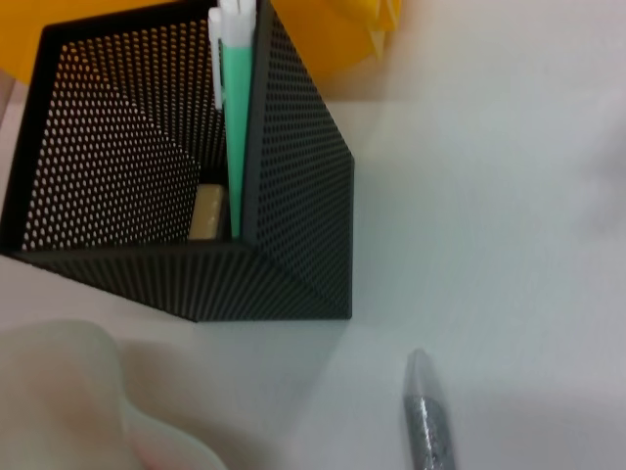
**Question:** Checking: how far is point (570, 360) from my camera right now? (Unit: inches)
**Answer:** 8in.

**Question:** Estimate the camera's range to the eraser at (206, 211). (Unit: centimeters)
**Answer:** 24cm.

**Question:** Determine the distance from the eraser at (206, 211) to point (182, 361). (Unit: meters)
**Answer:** 0.07m.

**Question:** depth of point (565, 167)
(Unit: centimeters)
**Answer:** 23cm.

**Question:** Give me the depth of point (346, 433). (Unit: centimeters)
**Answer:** 22cm.

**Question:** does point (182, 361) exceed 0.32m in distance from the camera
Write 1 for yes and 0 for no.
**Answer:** 0

